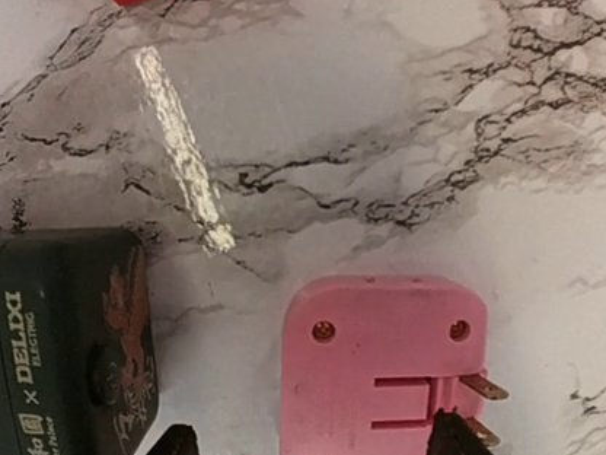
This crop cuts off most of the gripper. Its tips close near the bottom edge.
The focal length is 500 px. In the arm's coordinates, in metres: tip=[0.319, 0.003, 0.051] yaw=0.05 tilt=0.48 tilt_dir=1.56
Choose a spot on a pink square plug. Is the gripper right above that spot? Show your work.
Pink square plug: at (380, 350)
Where the gripper would land: (304, 397)
Gap right in the picture ≈ 0.020 m
Gap up in the picture ≈ 0.012 m
Picture right, in the arm's axes = (cos(yaw), sin(yaw)) = (cos(0.05), sin(0.05)) = (0.999, 0.050)
Picture up, in the arm's axes = (-sin(yaw), cos(yaw)) = (-0.050, 0.999)
Move = gap right × picture right + gap up × picture up = 0.020 × (0.999, 0.050) + 0.012 × (-0.050, 0.999) = (0.019, 0.013) m
New position = tip + move = (0.319, 0.003) + (0.019, 0.013) = (0.338, 0.016) m
Length of the move = √(0.019² + 0.013²) = 0.023 m
Lined up (within 0.02 m)? 0.023 ≥ 0.02, so no
